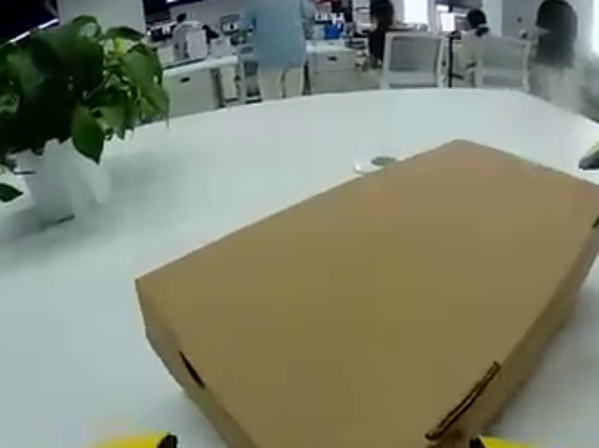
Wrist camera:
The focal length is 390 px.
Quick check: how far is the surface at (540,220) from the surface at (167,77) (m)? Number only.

3.127

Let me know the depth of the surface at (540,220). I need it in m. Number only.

0.196

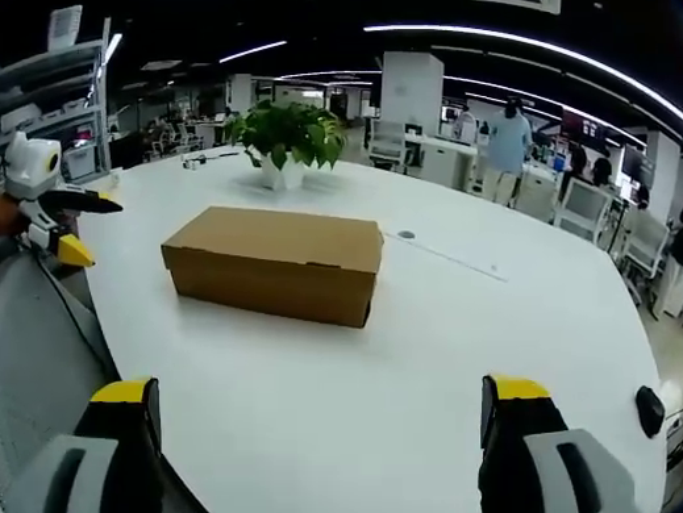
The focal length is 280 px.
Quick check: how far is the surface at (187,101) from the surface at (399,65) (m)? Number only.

4.922

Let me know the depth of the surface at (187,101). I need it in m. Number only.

5.134

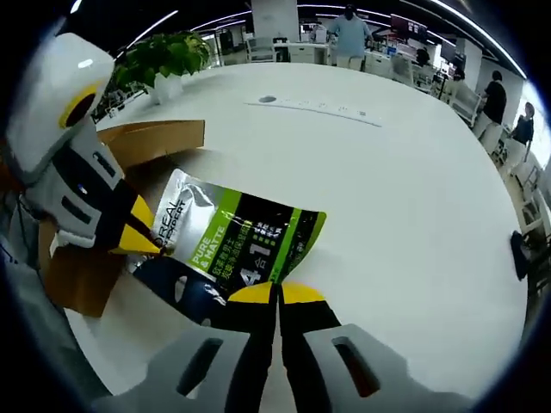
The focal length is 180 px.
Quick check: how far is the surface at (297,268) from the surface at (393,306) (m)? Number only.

0.096

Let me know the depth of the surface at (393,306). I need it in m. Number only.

0.113

